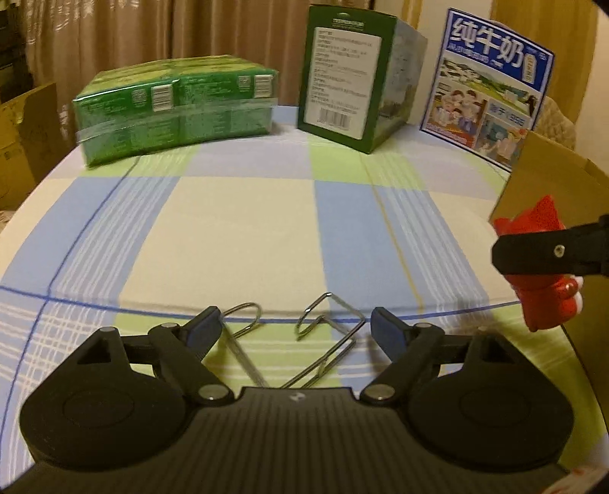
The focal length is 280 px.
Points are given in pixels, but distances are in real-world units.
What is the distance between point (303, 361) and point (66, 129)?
169.6cm

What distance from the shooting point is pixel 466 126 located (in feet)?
1.499

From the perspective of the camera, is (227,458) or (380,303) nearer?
(227,458)

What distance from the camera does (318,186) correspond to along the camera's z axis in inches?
11.77

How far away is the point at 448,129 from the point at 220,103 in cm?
43.7

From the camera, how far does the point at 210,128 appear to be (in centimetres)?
33.8

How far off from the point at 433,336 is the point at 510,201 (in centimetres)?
27.0

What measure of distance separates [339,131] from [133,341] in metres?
0.375

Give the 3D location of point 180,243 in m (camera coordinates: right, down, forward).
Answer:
(-0.094, 0.002, 0.216)

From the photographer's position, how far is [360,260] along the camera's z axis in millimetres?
226

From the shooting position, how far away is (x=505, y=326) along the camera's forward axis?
18.4cm

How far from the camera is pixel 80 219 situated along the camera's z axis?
0.219 meters

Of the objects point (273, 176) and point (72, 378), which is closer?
point (72, 378)

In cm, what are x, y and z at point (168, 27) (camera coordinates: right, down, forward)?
(-56.8, -94.4, 89.0)

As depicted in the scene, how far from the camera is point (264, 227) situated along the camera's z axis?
243 millimetres

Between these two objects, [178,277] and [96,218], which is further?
[96,218]

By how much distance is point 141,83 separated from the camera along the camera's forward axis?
0.259 meters
